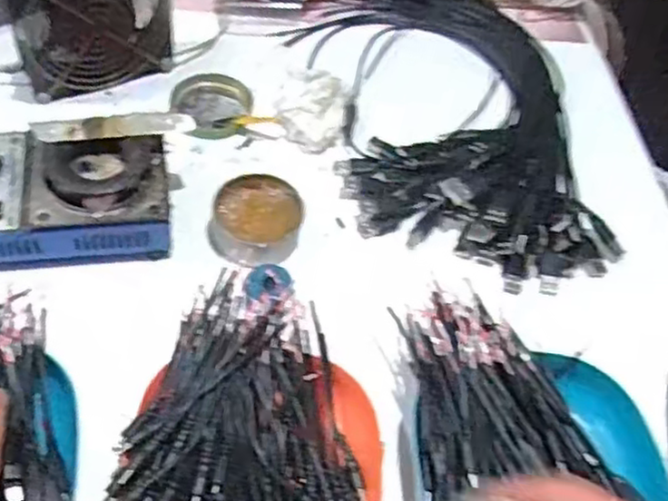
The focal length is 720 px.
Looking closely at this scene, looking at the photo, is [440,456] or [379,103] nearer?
[440,456]

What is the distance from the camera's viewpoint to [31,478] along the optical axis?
35.0 cm

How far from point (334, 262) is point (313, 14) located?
274 millimetres

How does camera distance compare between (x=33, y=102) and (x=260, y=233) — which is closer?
(x=260, y=233)

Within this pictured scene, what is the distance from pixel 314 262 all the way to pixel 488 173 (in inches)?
5.65

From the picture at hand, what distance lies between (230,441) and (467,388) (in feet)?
0.44

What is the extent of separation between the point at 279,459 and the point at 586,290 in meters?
0.26

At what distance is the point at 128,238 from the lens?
460mm

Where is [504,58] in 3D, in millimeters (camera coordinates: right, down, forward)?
(145, -164, 633)

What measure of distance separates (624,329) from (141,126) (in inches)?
13.90

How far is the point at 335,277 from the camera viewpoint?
49.6 cm

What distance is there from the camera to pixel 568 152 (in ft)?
1.91

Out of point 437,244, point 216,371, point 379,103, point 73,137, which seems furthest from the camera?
point 379,103

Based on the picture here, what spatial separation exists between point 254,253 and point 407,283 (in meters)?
0.11

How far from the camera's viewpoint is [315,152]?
1.844 feet

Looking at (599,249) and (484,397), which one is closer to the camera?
(484,397)

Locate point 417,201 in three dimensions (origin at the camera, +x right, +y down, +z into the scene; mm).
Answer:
(61, -36, 537)

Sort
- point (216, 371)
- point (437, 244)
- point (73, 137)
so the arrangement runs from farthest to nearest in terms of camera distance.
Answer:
point (437, 244) → point (73, 137) → point (216, 371)

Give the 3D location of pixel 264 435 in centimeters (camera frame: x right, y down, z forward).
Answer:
(-3.8, 10.1, 38.8)

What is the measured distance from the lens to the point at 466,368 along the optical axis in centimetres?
40.9

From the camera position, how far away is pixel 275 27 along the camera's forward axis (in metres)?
0.63

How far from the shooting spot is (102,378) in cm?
41.2

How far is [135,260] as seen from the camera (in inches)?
18.87
